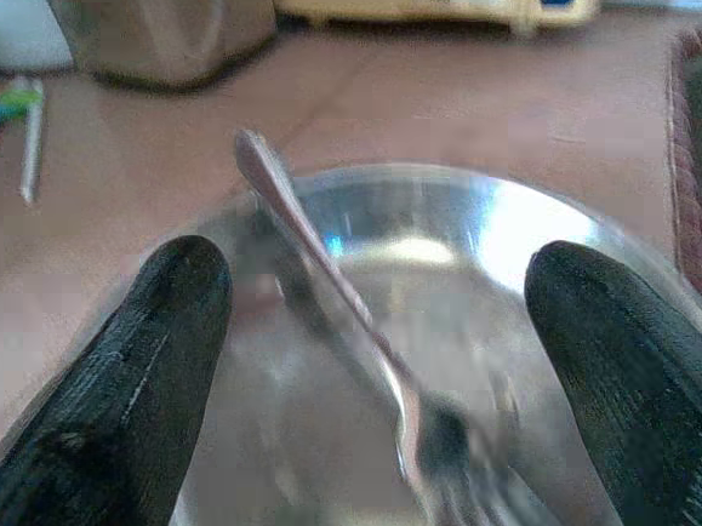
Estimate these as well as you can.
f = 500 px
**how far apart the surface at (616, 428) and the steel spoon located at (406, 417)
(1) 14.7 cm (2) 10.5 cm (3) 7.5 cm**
3

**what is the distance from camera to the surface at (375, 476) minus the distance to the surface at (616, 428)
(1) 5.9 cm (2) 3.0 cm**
1

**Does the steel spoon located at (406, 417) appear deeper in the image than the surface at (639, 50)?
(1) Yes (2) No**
2

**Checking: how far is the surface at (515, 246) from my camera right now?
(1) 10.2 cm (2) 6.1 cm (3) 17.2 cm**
3

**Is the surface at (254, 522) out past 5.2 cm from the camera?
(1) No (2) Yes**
2

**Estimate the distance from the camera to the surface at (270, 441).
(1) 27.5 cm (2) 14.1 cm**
2

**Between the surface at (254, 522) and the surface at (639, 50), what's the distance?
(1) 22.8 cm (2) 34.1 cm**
2

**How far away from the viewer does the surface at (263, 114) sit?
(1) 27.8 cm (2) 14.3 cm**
1

